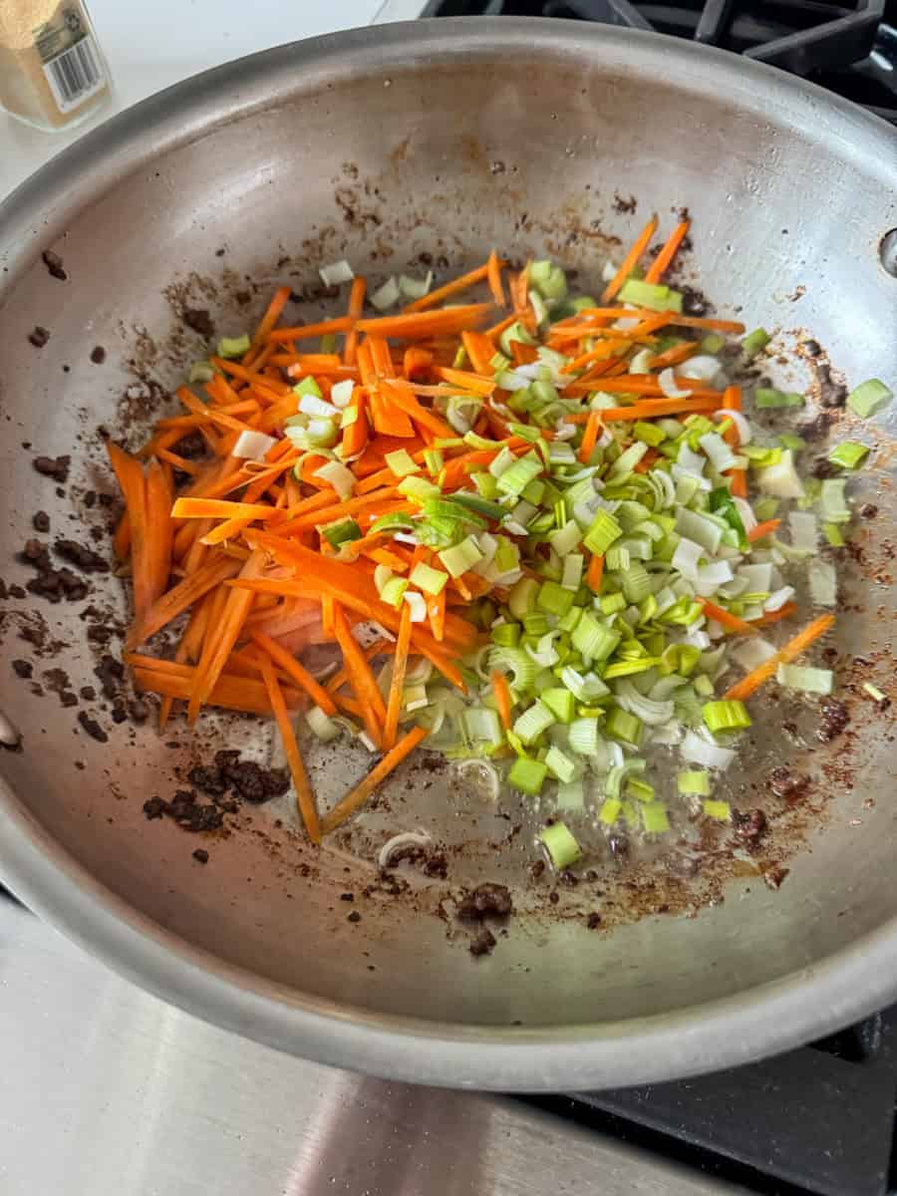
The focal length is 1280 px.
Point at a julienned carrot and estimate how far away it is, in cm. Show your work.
Location: (292, 752)
Edge pixels: (263, 657), (318, 841)
Apparent size = √((318 − 263)² + (841 − 657)²) = 192 px
Actual size ≈ 6.0 cm
Distance = focal length × actual size ÷ apparent size = 1280 × 6.0 ÷ 192 = 40.0 cm
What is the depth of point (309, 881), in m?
0.38
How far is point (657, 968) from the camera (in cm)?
35.7
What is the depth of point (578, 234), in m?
0.48
